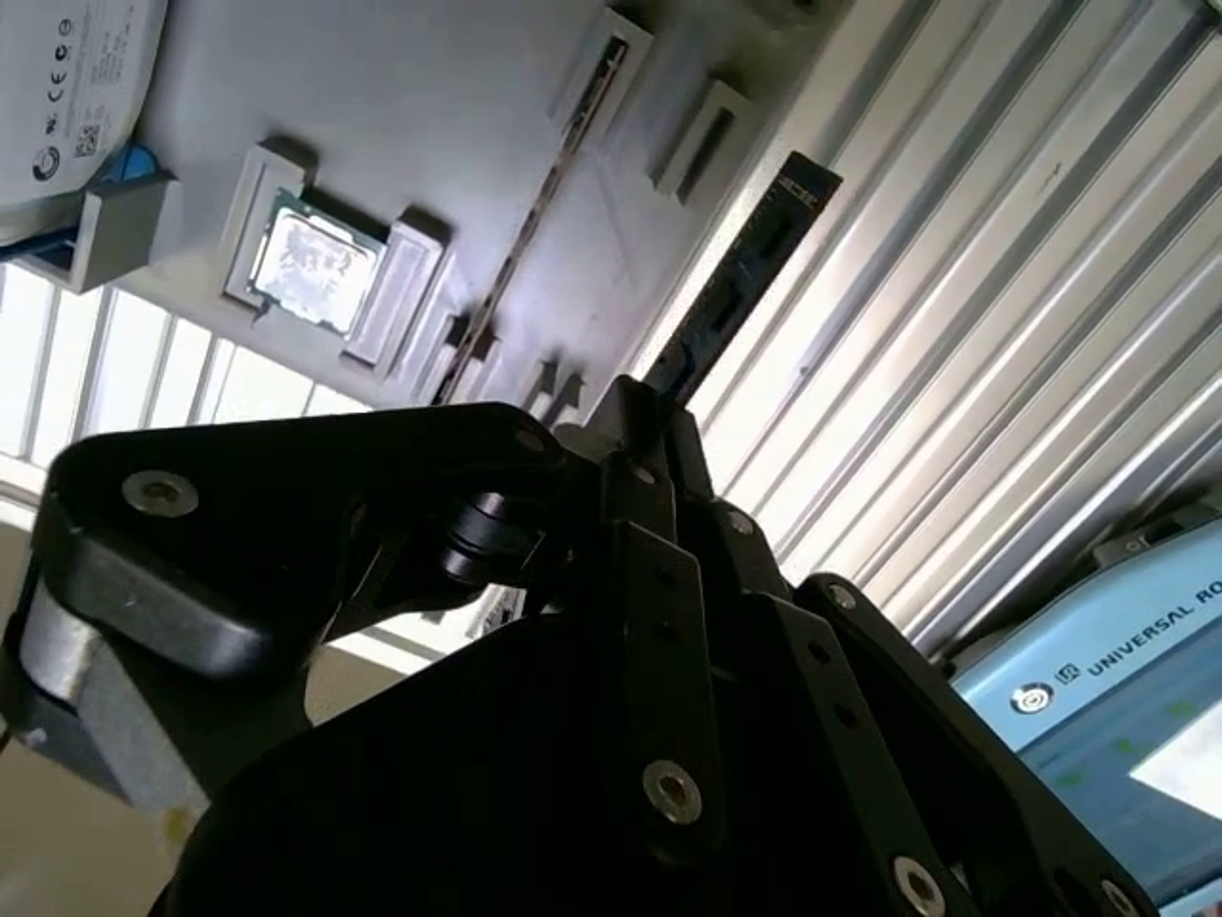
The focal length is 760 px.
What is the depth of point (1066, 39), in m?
0.229
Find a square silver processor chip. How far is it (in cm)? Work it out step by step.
Location: (316, 266)
Edge pixels: (262, 242), (370, 287)
Size in pixels = √((370 − 262)² + (287 − 242)²) = 117 px
Actual size ≈ 3.6 cm
Depth = focal length × actual size / size in pixels = 760 × 3.6 / 117 = 23.4 cm
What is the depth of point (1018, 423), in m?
0.293
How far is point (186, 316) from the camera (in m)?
0.267
